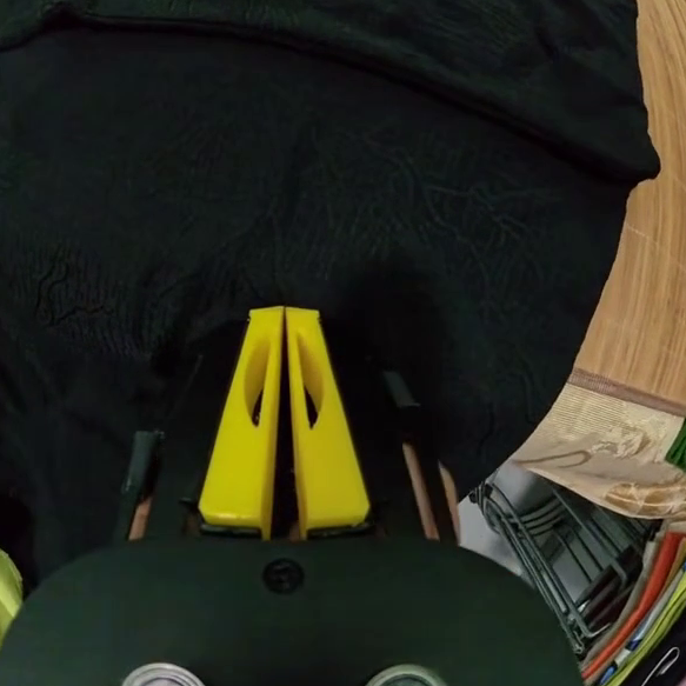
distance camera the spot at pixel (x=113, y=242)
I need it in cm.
17.3 centimetres

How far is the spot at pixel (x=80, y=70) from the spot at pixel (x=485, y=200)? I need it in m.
0.307 metres

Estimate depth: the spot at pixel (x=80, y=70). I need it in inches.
5.4 inches

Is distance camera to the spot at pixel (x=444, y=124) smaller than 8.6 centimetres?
no

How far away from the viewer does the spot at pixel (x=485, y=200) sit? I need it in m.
0.177 metres

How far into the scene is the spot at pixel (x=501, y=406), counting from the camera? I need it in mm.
200 millimetres

